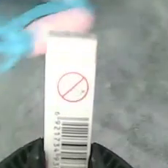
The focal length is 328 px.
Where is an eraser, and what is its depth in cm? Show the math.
Pixel: (68, 108)
Edges: (44, 116), (92, 119)
Size in pixels = sqrt((92 - 44)^2 + (119 - 116)^2) = 48 px
Real size ≈ 1.8 cm
Depth = focal length * real size / size in pixels = 328 * 1.8 / 48 = 12.3 cm
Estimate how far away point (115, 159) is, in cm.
11.9
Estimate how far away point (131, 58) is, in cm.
20.7
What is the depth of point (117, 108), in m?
0.21
